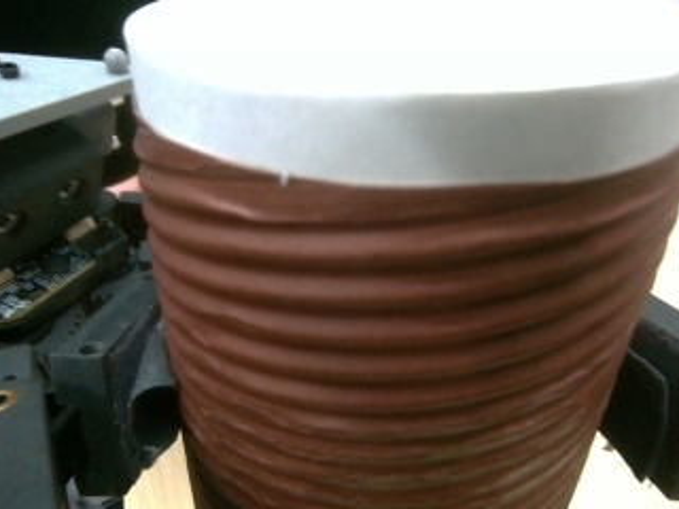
[request] What is the depth value of the point at (567, 278)? No need to be exact.
[reply] 5 cm.
[request] Out of the point at (75, 348) and the point at (514, 143), which is closer in?
[reply] The point at (514, 143).
[request] closer one? the point at (30, 476) / the point at (96, 172)
[reply] The point at (30, 476).
[request] Estimate depth: the point at (225, 452). No need to be exact.
[reply] 6 cm.
[request] Tell me the distance between the point at (514, 143) and the point at (75, 348). No need to be exact.
[reply] 6 cm.
[request] Depth estimate for the point at (510, 469), please. No need to be exact.
[reply] 6 cm.
